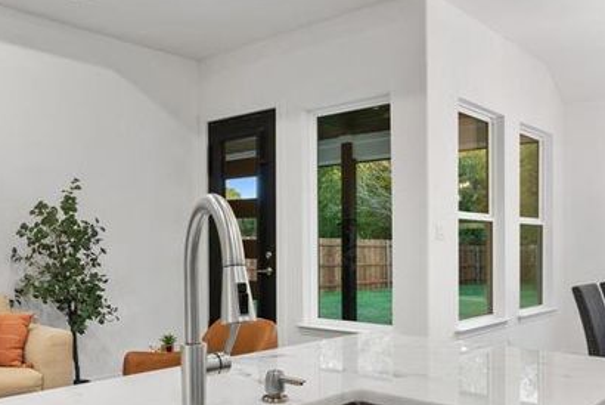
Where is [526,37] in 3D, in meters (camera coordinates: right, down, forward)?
(1.70, -1.23, 5.00)

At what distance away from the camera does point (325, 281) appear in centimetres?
475

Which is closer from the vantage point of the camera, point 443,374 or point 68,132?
point 443,374

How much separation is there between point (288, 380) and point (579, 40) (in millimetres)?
4657

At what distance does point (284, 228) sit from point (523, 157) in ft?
7.22

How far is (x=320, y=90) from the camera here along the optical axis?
4.66 meters

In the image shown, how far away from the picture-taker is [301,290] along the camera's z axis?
4759 millimetres

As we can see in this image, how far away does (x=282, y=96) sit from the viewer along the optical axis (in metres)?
4.92

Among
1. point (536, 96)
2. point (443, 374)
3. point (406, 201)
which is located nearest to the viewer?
point (443, 374)

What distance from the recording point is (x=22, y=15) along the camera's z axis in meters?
4.52

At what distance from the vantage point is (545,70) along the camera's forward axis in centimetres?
565

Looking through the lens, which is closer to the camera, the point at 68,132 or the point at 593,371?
the point at 593,371

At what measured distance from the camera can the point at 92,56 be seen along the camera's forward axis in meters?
4.90

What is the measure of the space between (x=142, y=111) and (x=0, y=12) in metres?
1.20

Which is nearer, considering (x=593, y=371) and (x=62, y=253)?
(x=593, y=371)

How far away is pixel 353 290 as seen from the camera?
455 cm

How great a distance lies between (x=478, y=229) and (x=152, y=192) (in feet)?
8.46

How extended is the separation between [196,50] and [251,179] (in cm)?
115

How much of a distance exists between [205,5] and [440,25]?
60.3 inches

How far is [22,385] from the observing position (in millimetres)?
3346

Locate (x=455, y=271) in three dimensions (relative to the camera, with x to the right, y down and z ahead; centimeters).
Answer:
(100, 46, 417)

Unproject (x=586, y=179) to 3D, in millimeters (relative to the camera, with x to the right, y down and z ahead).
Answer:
(2626, -196, 5969)

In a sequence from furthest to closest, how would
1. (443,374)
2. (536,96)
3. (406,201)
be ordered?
(536,96) > (406,201) > (443,374)
